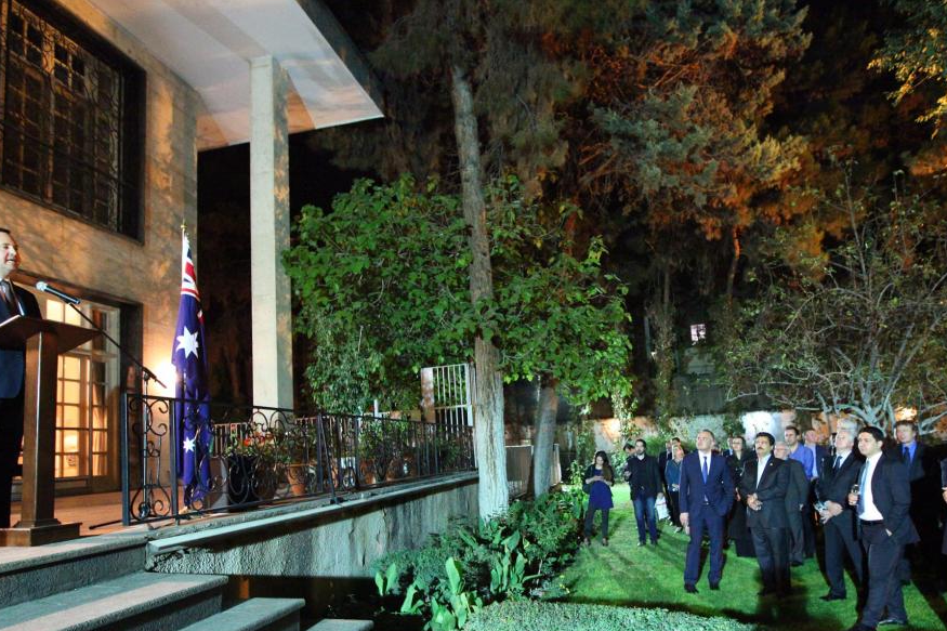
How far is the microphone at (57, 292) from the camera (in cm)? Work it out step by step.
Edge pixels: (35, 283), (79, 304)
Actual size across the line of sight: about 28.5 cm
Size in the image = sqrt((79 - 35)^2 + (304 - 283)^2) = 49 px
Focal length: about 640 px
Distance from the camera = focal length * actual size / size in the image = 640 * 28.5 / 49 = 372.2 cm
